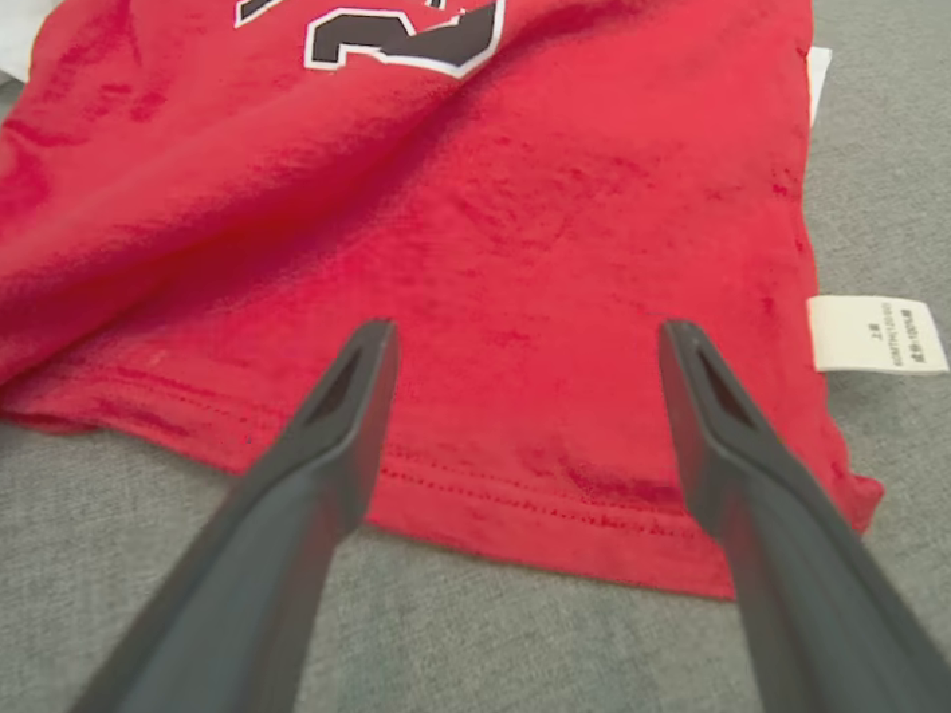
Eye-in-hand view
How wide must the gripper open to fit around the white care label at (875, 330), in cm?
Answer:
Maybe 3.2 cm.
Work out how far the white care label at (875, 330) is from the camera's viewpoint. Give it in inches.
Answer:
6.9 in.
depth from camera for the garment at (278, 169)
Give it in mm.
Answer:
Roughly 167 mm from the viewpoint.
